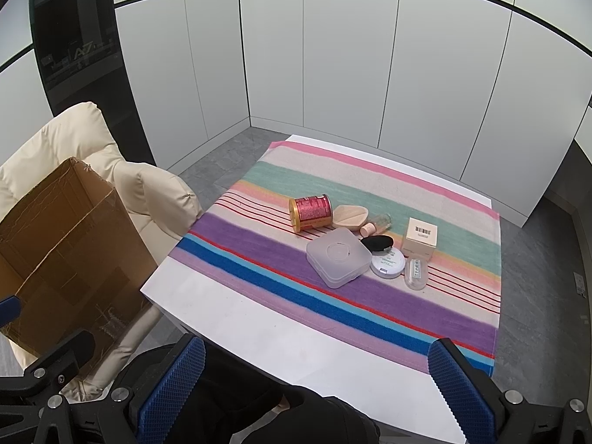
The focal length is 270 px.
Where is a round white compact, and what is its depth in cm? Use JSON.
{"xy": [387, 264], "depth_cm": 40.4}
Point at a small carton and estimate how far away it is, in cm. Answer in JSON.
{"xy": [421, 236], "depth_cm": 40.1}
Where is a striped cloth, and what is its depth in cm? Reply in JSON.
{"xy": [244, 242], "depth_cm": 44.4}
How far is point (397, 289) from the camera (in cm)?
39.6
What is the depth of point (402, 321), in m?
0.364
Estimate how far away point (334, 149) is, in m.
0.627
